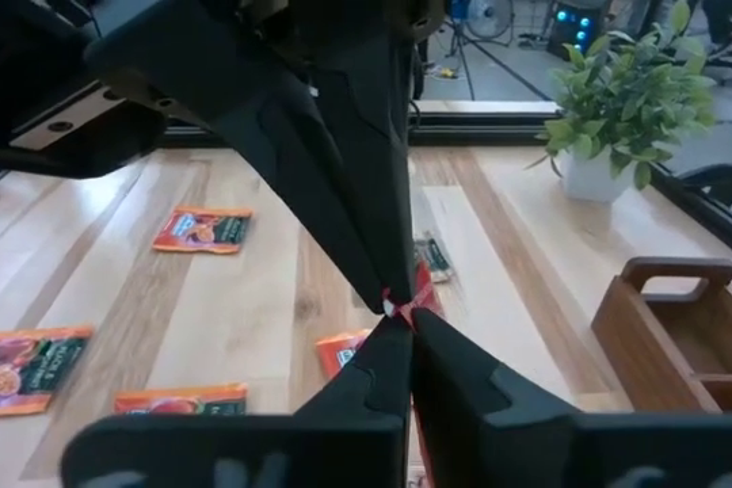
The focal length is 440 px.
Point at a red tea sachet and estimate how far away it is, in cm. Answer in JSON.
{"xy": [201, 229], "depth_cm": 40.1}
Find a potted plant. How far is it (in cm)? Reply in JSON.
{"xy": [635, 99], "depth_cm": 38.2}
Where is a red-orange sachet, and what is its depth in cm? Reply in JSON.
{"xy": [6, 372], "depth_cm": 26.7}
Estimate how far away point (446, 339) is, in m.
0.085
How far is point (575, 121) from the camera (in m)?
0.410
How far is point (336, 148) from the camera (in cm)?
10.5
